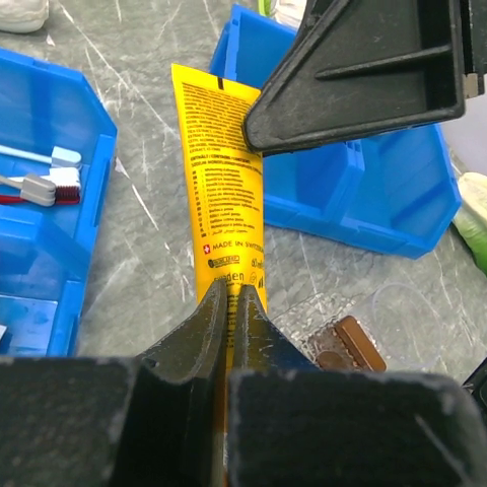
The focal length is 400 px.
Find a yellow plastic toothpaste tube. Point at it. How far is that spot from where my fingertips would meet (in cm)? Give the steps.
Where the fingertips would meet: at (237, 293), depth: about 14.9 cm
Yellow plastic toothpaste tube: at (224, 172), depth: about 15.7 cm
Forward = object depth - fingertip depth = 15.7 - 14.9 = 0.8 cm
Right of the fingertips: about -0.5 cm
Down from the fingertips: about -4.7 cm
Total distance = sqrt(forward^2 + right^2 + down^2) = sqrt(0.8^2 + (-0.5)^2 + (-4.7)^2) = 4.8 cm
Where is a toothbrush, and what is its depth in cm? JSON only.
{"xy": [64, 157], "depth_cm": 38.9}
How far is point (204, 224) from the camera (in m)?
0.152
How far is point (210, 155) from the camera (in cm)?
15.8
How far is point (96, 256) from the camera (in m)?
0.384
